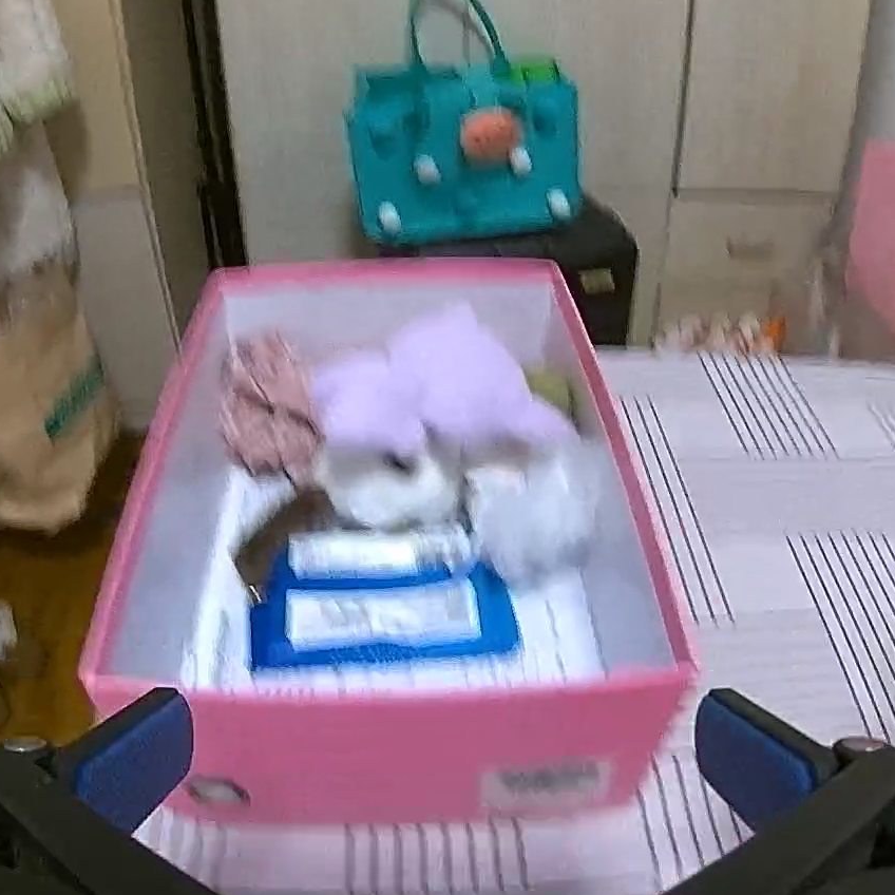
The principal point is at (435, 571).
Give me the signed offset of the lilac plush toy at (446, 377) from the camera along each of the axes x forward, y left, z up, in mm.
(364, -6, 63)
